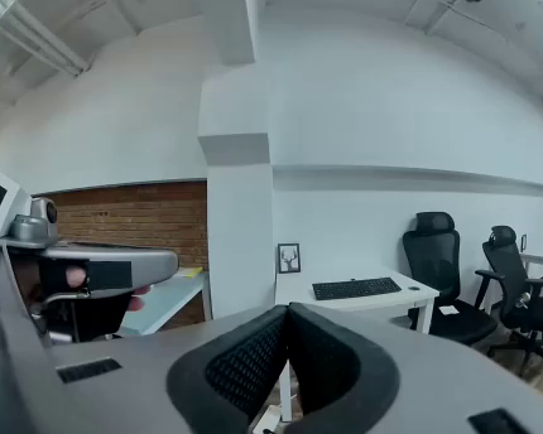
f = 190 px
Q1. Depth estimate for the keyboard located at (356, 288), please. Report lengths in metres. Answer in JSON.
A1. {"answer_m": 0.844}

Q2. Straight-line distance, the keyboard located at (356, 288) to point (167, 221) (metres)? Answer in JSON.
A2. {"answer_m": 1.345}

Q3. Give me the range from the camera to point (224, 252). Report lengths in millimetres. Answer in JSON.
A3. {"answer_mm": 1148}

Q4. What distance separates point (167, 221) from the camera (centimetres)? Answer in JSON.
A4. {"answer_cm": 137.2}

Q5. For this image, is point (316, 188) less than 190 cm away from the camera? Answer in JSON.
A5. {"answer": true}

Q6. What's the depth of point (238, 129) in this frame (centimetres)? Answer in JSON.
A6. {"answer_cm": 99.5}

